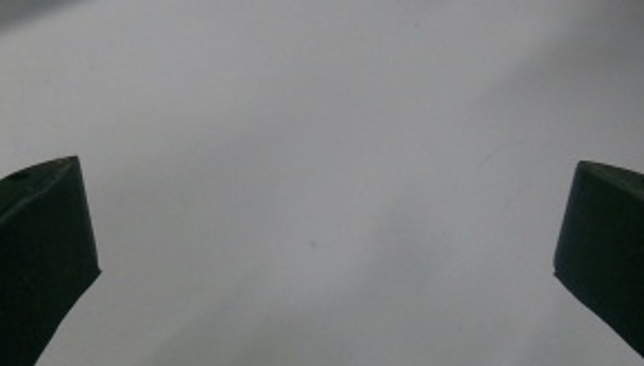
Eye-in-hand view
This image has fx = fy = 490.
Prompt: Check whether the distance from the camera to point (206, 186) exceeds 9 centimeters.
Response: Yes

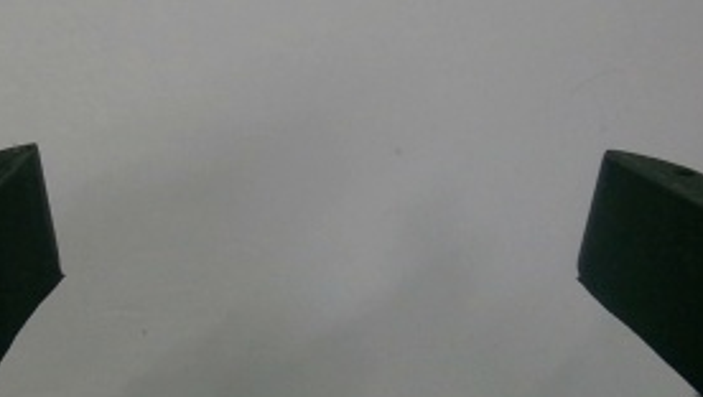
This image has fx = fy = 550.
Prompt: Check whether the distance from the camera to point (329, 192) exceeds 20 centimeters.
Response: No

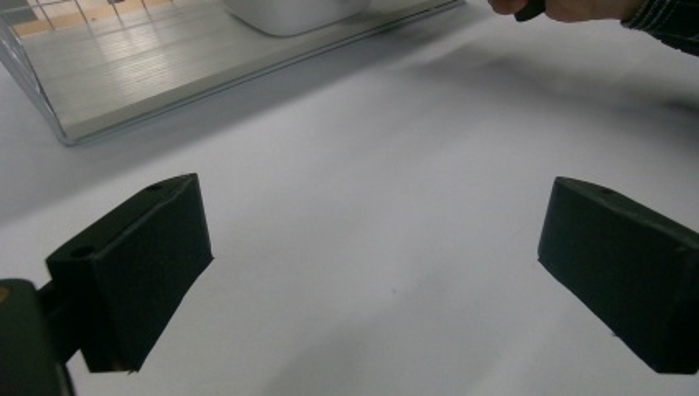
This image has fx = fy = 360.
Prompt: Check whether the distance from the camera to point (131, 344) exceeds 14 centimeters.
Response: No

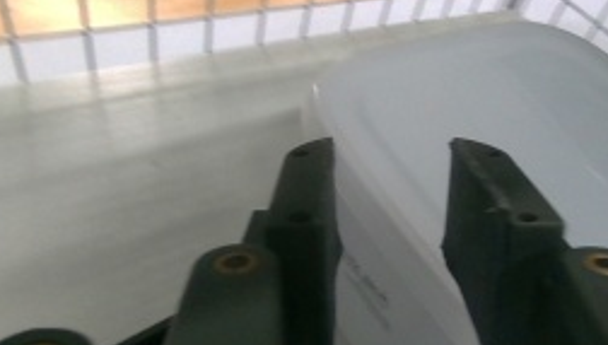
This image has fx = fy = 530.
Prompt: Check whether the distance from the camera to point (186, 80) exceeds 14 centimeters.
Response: Yes

